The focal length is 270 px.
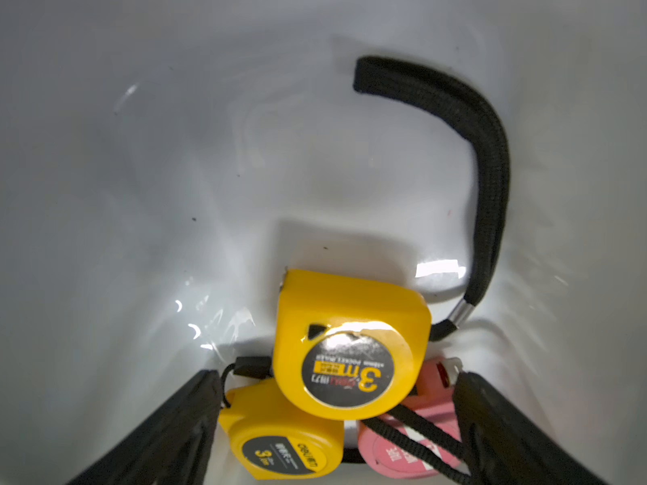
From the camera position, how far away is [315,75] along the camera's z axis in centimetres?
8.3

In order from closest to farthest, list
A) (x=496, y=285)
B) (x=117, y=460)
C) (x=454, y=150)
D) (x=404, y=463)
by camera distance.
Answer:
(x=117, y=460)
(x=454, y=150)
(x=496, y=285)
(x=404, y=463)

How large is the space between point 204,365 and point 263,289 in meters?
0.051

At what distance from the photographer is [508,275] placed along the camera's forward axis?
0.112 metres

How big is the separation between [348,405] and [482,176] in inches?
3.74

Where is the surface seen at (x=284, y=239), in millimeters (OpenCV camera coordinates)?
(-15, -1, 111)

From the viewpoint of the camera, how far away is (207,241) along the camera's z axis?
112 mm

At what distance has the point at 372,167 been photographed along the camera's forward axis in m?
0.095

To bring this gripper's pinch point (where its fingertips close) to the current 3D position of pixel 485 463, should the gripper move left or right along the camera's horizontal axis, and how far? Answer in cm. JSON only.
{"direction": "right", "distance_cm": 4.3}

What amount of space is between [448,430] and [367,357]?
57 millimetres

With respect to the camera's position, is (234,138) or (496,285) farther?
(496,285)

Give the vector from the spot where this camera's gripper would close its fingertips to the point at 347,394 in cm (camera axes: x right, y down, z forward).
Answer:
(0.4, 0.7, 1.0)

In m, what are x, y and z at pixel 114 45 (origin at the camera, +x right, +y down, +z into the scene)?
(-0.062, -0.055, 0.083)

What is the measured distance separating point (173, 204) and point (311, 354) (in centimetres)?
7.3

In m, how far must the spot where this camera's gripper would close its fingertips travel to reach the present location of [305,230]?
0.055

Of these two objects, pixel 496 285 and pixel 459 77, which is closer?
pixel 459 77

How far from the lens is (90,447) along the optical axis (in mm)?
91

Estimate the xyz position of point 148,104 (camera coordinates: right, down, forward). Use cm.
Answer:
(-5.6, -4.2, 9.0)

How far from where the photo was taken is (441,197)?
0.324ft

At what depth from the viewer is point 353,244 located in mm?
110

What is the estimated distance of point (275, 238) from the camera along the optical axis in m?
0.110

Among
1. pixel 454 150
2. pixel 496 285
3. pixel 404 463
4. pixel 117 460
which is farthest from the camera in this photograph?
pixel 404 463

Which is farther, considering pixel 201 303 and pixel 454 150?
pixel 201 303

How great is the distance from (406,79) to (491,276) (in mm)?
80

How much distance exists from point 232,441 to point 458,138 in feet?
0.497

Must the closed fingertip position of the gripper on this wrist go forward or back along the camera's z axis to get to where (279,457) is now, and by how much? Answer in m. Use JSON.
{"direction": "forward", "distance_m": 0.036}

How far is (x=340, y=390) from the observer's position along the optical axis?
0.106 meters
